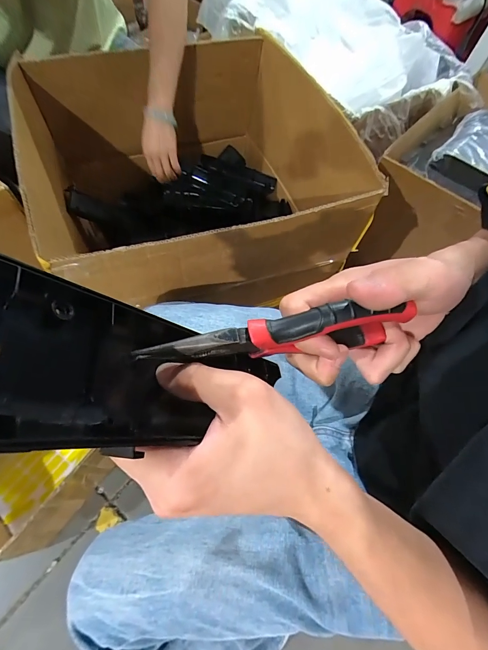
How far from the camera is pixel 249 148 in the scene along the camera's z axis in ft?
3.145

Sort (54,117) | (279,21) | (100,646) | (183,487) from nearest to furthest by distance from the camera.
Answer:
(183,487) < (100,646) < (54,117) < (279,21)

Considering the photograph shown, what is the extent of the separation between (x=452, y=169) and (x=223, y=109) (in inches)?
22.72

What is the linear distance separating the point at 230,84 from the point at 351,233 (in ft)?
1.755

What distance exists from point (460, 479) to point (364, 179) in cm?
48.3

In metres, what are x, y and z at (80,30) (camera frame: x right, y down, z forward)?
(-0.356, -0.642, 0.686)

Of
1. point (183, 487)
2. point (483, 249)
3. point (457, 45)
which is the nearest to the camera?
point (183, 487)

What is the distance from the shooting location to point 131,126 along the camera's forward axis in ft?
2.497

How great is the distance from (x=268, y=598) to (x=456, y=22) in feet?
5.336

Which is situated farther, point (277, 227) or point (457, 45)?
point (457, 45)

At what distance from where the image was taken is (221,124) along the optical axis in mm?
897

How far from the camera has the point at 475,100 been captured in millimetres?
746

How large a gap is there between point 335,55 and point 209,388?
1030 millimetres

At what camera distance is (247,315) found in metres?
0.434

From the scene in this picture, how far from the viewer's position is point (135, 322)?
164 millimetres

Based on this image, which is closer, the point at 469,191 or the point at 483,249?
the point at 483,249

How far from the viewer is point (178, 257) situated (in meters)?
0.463

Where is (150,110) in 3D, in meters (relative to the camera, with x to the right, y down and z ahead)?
(-0.186, -0.427, 0.633)

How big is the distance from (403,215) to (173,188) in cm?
58.2

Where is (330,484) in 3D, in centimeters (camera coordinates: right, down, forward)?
(4.4, 8.1, 16.9)

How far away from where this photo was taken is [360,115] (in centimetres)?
66.3

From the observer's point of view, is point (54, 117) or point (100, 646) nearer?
point (100, 646)

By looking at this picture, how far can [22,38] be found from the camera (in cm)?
63.9
